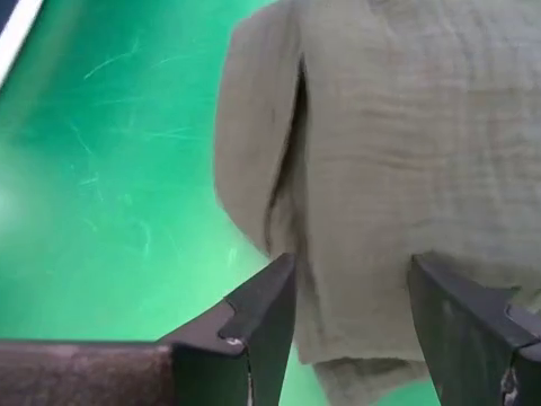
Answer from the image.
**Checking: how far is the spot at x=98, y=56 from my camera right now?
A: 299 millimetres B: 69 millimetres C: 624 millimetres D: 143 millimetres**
A

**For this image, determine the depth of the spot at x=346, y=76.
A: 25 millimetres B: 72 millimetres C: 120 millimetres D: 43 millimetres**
C

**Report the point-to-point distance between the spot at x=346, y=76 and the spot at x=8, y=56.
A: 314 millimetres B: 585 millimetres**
A

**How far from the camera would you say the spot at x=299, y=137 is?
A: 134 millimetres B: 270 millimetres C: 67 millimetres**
A

